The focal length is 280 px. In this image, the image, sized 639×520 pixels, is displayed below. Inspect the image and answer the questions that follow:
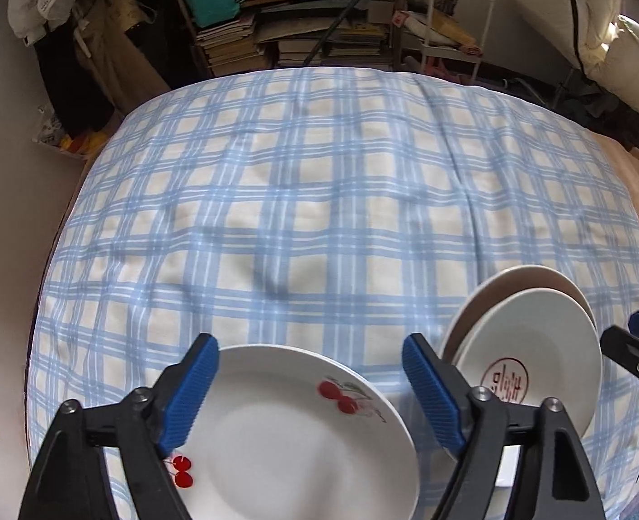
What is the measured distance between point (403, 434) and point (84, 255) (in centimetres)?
36.5

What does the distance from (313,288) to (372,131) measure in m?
0.169

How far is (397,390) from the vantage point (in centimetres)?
17.6

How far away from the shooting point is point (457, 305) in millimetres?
192

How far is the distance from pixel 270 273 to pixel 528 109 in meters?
0.439

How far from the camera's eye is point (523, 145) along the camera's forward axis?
0.811 feet

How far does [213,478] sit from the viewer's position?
0.151m

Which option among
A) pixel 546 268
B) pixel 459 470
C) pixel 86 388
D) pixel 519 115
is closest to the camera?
pixel 459 470

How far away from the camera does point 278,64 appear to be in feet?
2.656

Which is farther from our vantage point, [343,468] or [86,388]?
[86,388]

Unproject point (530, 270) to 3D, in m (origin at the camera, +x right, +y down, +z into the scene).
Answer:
(0.131, 0.006, 0.137)

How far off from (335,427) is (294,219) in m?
0.159

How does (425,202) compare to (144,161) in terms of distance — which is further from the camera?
(144,161)

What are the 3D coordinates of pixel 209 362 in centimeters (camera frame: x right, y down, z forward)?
(-4.5, 4.2, 10.3)

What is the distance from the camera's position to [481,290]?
0.461ft

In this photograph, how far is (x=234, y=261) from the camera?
0.701ft

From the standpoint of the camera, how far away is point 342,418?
159 mm

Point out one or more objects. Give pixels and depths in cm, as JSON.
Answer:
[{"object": "red seal", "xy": [505, 381], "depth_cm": 14.5}, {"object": "blue checked cloth", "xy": [315, 194], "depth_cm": 23.3}]
